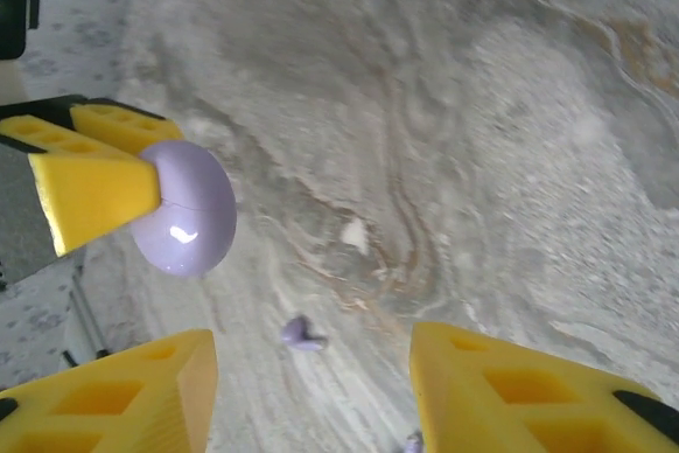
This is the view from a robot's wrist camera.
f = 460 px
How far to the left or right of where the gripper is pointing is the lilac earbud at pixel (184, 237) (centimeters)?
Left: 4.1 centimeters.
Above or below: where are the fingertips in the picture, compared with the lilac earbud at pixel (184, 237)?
Below.
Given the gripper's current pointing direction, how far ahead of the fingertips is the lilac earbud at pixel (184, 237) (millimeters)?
58 millimeters.
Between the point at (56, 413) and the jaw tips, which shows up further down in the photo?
The point at (56, 413).
